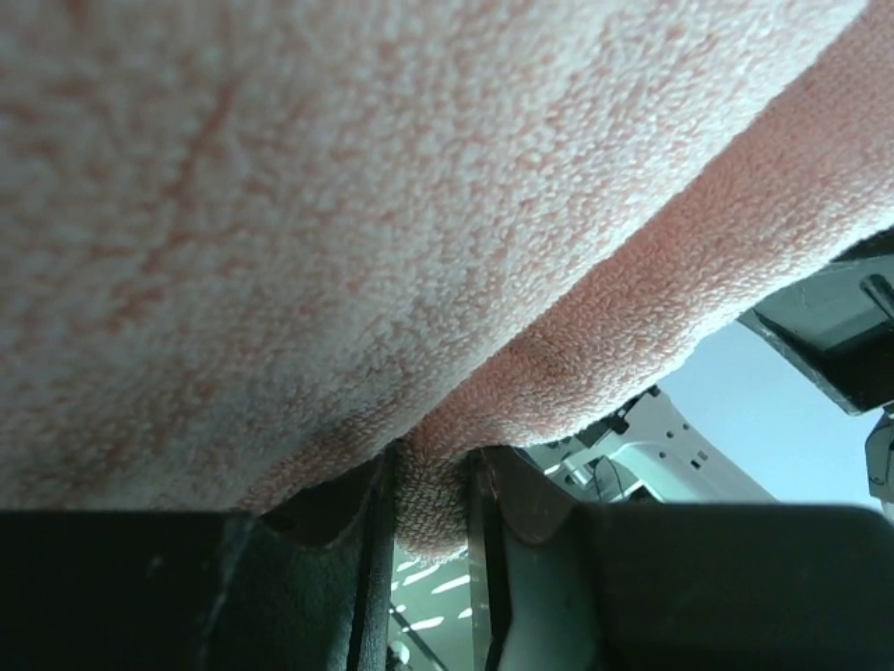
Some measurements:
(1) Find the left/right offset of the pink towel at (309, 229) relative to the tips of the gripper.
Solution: 1.1 centimeters to the left
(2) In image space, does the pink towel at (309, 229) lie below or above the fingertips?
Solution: above
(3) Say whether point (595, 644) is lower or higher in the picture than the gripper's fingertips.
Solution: lower
